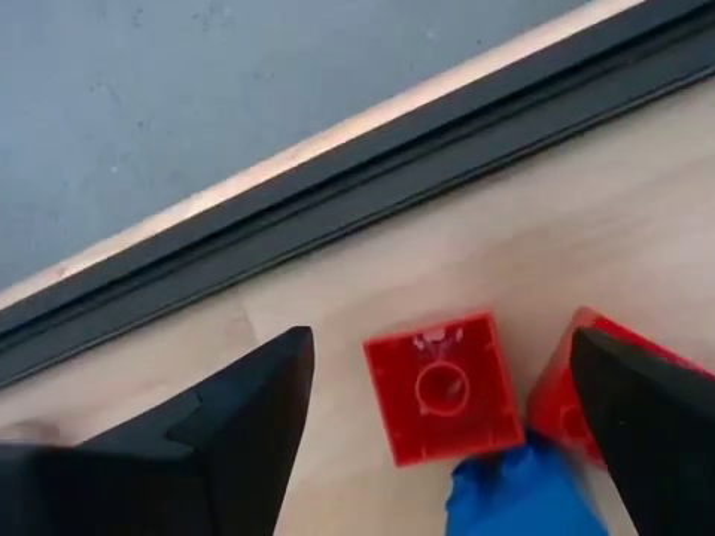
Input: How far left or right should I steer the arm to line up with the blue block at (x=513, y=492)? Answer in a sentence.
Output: Centering the tool tip on the blue block at (x=513, y=492) calls for a sideways translation of 0.016 m right.
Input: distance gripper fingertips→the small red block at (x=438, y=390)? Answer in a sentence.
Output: Measured at the fingertips, my distance to the small red block at (x=438, y=390) is 0.012 m.
